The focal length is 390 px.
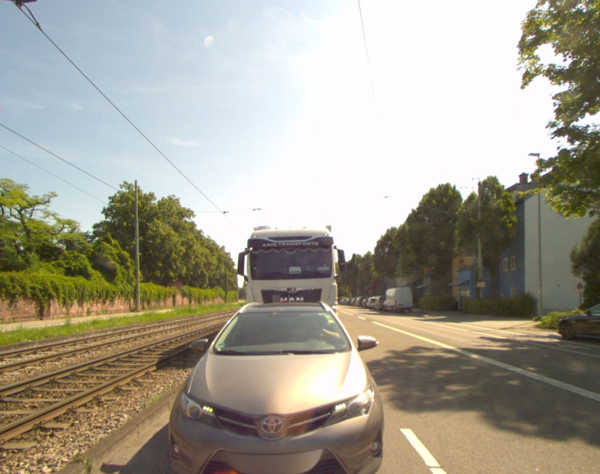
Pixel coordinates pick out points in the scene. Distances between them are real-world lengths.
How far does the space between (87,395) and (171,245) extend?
146ft

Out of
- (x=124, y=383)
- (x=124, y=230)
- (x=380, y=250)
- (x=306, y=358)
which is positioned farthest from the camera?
(x=380, y=250)

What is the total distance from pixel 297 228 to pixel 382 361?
4.86 m

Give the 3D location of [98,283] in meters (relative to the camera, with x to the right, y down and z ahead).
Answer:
(-14.31, 3.34, 27.37)

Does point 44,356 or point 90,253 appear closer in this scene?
point 44,356

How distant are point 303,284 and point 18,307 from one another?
56.9 ft

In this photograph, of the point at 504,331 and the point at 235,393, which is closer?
the point at 235,393

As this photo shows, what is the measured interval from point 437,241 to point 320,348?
3760 cm

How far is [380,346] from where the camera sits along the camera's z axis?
12.1 metres

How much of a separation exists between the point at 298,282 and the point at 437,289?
39903mm

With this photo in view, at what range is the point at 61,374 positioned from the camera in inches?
325

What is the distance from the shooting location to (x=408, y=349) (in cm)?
1100

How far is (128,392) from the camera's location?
21.3 feet

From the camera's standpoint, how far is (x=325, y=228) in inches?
497

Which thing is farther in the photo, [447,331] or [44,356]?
[447,331]

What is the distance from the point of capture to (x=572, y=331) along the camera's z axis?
13.5 meters

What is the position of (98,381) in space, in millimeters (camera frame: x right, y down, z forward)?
(-4115, 2945, 7555)

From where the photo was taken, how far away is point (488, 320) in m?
25.8

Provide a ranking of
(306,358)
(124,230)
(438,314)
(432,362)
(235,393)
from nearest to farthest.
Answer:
(235,393) → (306,358) → (432,362) → (438,314) → (124,230)

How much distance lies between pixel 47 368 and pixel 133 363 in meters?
1.90

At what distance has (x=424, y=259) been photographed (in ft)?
134

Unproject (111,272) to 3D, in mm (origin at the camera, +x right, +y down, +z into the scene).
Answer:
(-14598, 2823, 30078)

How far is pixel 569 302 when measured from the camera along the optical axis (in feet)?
99.7
